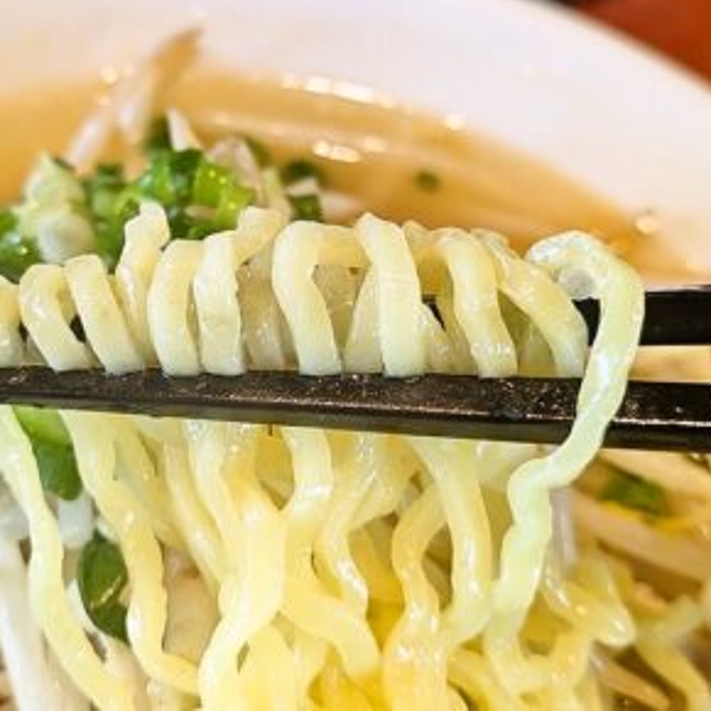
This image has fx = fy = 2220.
the chopped green onion at column 104, row 584 z-depth (mm) ... 262
the chopped green onion at column 104, row 584 max extent (mm) ... 12
